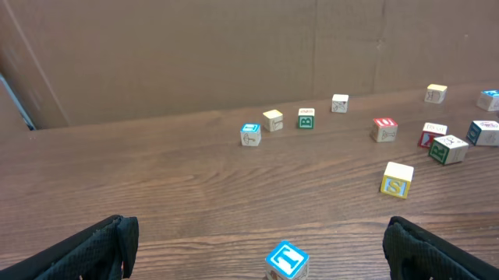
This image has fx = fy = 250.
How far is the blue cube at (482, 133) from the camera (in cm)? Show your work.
True size ~ 3.9 cm
Edge pixels: (482, 120), (482, 145)
Apparent size = 145 - 120 = 25 px
Distance from the camera = focal length * true size / apparent size = 250 * 3.9 / 25 = 39.0 cm
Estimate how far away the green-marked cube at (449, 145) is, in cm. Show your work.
True size ~ 4.7 cm
Edge pixels: (442, 164), (454, 135)
Apparent size = sqrt((454 - 442)**2 + (164 - 135)**2) = 31 px
Distance from the camera = focal length * true size / apparent size = 250 * 4.7 / 31 = 37.9 cm
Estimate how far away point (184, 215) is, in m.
0.332
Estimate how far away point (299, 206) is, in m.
0.324
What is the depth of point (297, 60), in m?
0.584
